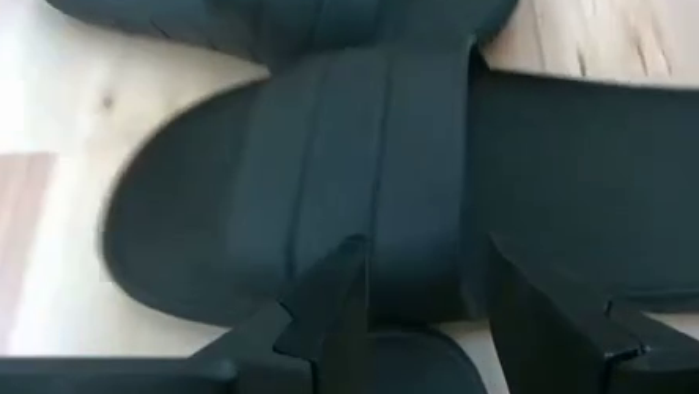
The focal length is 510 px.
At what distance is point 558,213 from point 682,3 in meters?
0.138

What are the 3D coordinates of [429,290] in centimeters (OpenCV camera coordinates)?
(2.2, 2.5, 14.0)

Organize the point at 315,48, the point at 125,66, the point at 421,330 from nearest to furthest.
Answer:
1. the point at 421,330
2. the point at 315,48
3. the point at 125,66

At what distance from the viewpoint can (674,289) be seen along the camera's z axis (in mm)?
147

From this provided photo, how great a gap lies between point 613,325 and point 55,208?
218 millimetres

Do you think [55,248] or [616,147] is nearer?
[616,147]

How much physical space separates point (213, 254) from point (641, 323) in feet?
0.437

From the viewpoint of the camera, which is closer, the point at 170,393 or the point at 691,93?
the point at 170,393

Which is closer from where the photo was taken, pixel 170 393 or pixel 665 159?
pixel 170 393

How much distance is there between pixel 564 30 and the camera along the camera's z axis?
0.221 meters

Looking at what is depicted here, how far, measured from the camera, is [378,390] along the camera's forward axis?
14.9 cm

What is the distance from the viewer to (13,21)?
0.866 ft

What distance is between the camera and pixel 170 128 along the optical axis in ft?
0.648

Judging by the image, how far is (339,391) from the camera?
73 millimetres

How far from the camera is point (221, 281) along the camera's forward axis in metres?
0.166

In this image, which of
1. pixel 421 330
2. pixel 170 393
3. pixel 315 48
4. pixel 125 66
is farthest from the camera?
pixel 125 66

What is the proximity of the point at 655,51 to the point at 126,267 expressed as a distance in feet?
0.749

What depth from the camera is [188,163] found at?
0.618 ft

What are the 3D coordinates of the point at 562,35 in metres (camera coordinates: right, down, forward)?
(0.096, -0.072, 0.220)

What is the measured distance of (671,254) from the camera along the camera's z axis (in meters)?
0.150

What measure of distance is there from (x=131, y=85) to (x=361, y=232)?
0.515ft

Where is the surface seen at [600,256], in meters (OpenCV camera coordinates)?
(0.077, 0.018, 0.154)

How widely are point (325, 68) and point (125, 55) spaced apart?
0.427 ft
